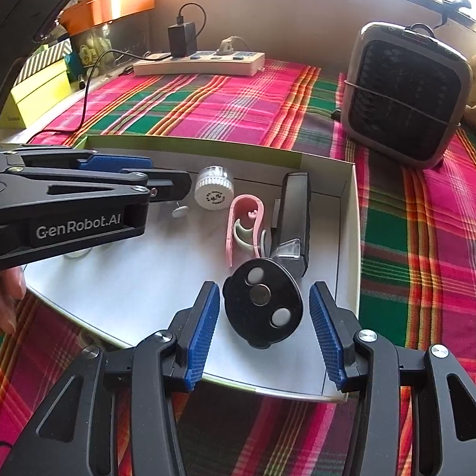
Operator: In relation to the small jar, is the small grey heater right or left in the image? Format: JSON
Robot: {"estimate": "right"}
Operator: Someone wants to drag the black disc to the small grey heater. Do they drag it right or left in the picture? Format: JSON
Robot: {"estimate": "right"}
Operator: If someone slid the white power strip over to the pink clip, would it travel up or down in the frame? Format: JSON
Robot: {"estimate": "down"}
